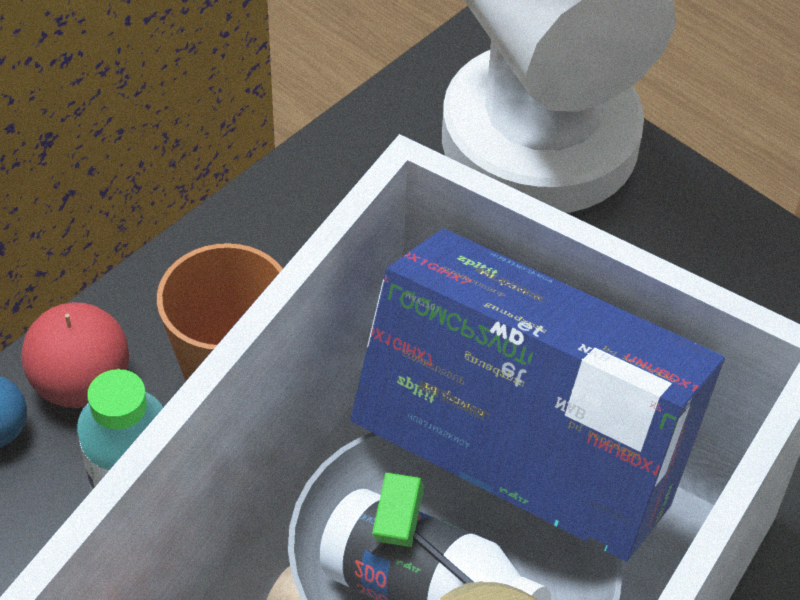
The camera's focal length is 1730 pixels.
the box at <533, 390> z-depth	0.861 meters
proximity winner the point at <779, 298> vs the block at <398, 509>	the block at <398, 509>
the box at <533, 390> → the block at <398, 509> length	0.090 meters
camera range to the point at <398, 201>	0.946 meters
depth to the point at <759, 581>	0.970 meters
